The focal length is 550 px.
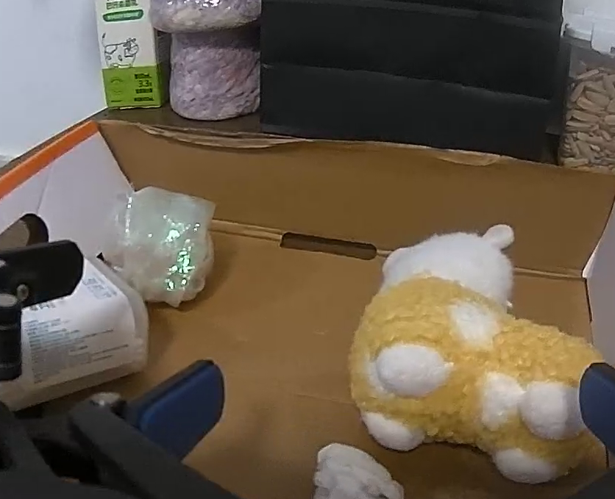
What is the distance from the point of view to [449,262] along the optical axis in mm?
222

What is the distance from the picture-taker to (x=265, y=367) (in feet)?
0.811

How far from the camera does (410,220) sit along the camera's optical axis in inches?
11.80

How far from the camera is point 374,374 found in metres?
0.185

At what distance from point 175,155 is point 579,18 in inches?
12.94

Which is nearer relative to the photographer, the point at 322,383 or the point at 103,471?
the point at 103,471

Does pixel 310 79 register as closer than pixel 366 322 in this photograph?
No

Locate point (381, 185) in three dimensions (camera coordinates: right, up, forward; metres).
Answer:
(0.040, 0.035, 0.294)

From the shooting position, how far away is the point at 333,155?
29.5cm

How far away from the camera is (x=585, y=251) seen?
0.898ft

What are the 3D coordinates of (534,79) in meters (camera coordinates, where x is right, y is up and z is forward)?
(0.169, 0.130, 0.375)

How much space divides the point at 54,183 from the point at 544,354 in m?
0.274

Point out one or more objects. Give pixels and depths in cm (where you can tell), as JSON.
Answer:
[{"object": "orange-rimmed cardboard box", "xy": [613, 287], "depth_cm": 23.4}, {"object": "white cotton-ball tub", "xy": [79, 331], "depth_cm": 20.7}, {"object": "crumpled white tissue", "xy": [355, 478], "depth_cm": 17.0}, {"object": "crumpled clear plastic wrap", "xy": [160, 243]}, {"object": "yellow-and-white plush toy", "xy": [462, 346], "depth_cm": 17.7}]

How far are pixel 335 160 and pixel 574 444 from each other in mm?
193

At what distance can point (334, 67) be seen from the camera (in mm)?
443

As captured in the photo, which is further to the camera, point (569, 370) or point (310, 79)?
point (310, 79)

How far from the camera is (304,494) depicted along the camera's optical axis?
190 millimetres

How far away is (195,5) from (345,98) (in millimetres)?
165
